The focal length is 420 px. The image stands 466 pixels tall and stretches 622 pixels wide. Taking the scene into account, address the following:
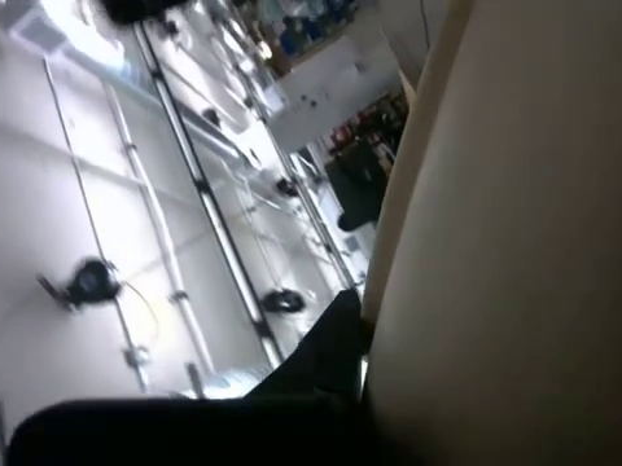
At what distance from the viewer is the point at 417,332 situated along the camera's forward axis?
2.51 inches

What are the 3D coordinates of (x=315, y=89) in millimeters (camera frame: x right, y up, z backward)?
(69, 1937, -5701)

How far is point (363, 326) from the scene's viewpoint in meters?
0.084

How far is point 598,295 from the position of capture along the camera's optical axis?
0.048 m

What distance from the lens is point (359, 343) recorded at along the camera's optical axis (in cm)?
7.6

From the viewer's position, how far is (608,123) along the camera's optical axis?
4.7 cm

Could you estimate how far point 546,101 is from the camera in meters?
0.050

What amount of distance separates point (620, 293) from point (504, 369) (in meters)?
0.017

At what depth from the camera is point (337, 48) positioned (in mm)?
5676

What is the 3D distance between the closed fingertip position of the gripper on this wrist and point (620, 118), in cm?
7.3

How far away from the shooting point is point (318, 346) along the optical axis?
0.241 ft

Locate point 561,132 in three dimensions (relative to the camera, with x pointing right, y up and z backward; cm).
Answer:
(3.1, 1.2, -4.9)

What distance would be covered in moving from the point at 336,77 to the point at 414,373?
5.996 m

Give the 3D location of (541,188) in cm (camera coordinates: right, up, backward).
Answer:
(2.9, 0.6, -5.0)

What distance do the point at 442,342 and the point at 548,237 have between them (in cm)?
2.1

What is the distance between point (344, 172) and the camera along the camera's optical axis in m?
3.170

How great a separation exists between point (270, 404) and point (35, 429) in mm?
20
